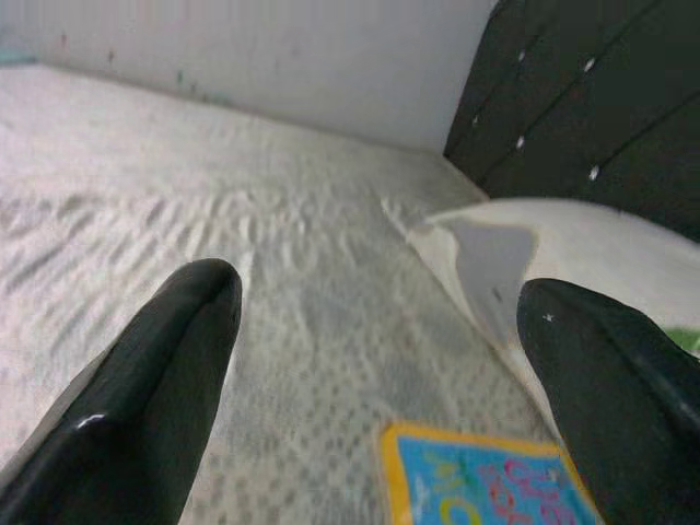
point (20, 427) distance to camera: 29.8 cm
point (596, 311)/point (302, 468) farther from lens: point (302, 468)
3D distance between point (302, 468) and point (383, 389): 12.2 cm
greater camera distance (point (160, 196), point (383, 389)): point (160, 196)
